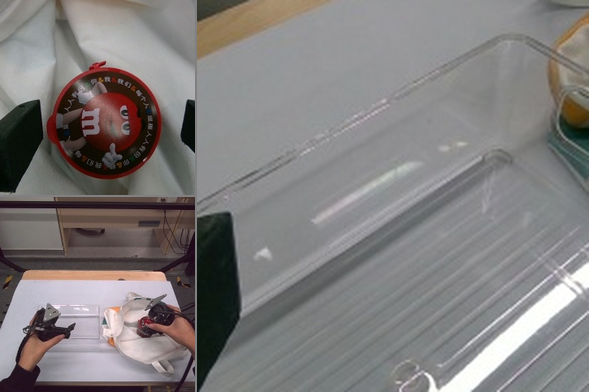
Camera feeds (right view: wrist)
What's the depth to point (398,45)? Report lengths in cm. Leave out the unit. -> 35.3
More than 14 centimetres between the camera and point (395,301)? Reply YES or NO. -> YES
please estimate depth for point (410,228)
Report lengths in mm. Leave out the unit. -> 246
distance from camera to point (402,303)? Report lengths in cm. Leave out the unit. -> 21.9
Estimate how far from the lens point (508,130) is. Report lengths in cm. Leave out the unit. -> 26.5
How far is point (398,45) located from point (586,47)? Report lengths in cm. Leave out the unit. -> 15.5
